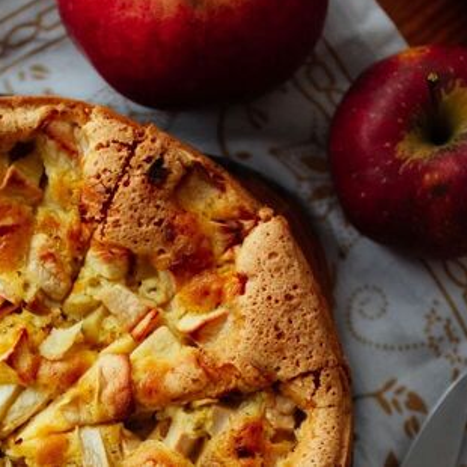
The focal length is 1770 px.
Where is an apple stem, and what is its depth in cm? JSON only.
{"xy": [436, 112], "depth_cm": 57.3}
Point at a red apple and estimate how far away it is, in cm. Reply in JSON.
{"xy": [434, 151], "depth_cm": 56.7}
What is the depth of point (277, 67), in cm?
57.6
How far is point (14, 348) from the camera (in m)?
0.54
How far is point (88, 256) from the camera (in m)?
0.55
